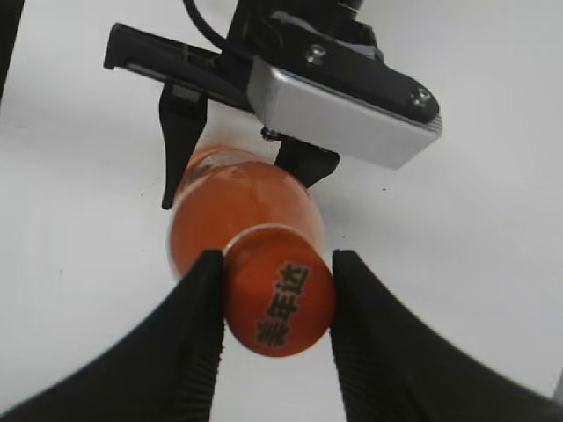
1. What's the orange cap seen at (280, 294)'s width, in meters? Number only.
0.027
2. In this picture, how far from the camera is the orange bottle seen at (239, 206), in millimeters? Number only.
141
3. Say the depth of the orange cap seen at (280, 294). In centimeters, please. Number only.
10.4
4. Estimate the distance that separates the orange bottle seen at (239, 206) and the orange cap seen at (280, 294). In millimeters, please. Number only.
44
